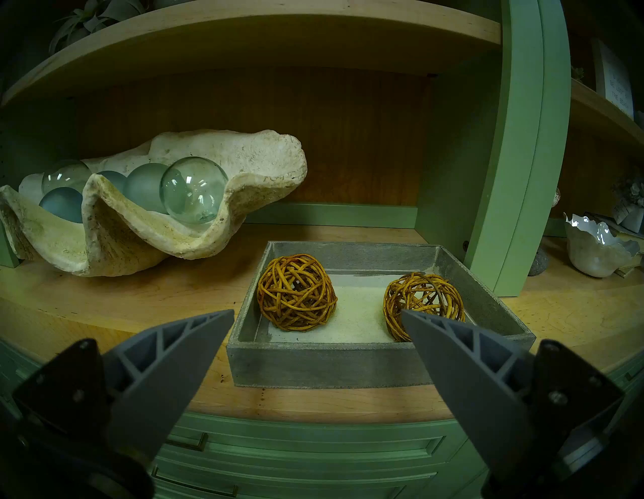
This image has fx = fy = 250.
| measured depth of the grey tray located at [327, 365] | 192 millimeters |
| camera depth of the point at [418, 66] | 397 millimeters |
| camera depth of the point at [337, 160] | 542 millimeters |
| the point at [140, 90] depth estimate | 469 millimeters |
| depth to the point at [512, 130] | 238 millimeters |
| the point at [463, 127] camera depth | 359 millimeters |
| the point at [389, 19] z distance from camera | 217 millimeters |
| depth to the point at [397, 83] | 471 millimeters |
